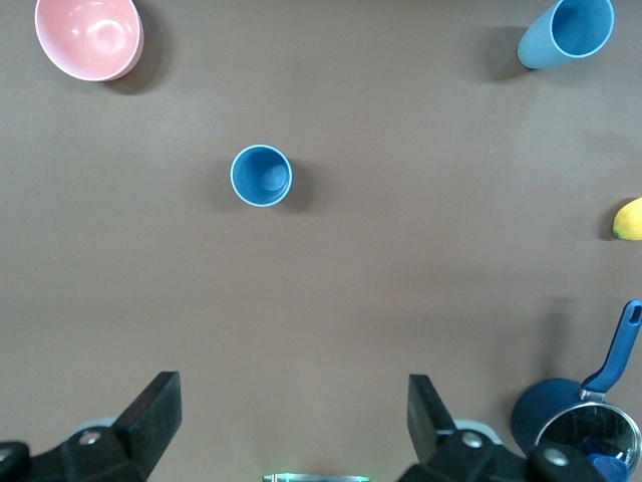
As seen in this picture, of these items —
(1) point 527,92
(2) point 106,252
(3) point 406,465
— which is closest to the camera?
(1) point 527,92

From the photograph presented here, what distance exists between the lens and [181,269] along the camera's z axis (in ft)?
2.056

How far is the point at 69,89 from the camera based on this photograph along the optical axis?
57.2cm

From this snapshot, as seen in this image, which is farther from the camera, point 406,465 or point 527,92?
point 406,465

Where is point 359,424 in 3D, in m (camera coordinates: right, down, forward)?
(0.064, 0.321, 0.684)

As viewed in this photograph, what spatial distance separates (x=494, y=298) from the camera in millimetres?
642

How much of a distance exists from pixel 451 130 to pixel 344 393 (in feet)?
1.535

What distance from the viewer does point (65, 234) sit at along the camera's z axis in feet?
2.013

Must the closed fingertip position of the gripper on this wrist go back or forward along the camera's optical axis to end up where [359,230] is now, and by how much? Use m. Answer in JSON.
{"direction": "forward", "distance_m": 0.454}

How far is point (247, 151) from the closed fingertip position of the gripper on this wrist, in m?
0.384

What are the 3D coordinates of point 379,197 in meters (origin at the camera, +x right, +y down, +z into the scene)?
(0.088, -0.071, 0.608)

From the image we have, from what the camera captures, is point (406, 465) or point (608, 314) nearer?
point (608, 314)

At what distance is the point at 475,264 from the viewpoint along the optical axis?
63.0 cm

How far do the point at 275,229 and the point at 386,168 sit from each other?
0.198 meters

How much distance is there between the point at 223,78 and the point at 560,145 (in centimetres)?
52.3

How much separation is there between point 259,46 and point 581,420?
30.12 inches

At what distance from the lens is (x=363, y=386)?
0.670 metres

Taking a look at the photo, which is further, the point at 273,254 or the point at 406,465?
the point at 406,465

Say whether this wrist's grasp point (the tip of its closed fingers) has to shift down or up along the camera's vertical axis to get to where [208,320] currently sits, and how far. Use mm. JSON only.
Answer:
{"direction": "down", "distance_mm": 70}

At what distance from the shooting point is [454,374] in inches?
26.28

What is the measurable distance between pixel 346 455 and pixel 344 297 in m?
0.299

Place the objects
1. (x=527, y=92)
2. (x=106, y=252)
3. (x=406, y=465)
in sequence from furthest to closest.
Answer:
(x=406, y=465) > (x=106, y=252) > (x=527, y=92)

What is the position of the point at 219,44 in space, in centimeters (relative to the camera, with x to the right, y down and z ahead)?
(-15.2, -28.9, 56.2)

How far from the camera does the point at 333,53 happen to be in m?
0.567

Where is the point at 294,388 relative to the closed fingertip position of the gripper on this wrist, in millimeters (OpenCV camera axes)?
(-39, 191, 505)

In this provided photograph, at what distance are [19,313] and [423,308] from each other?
671mm

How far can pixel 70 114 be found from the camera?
1.900 ft
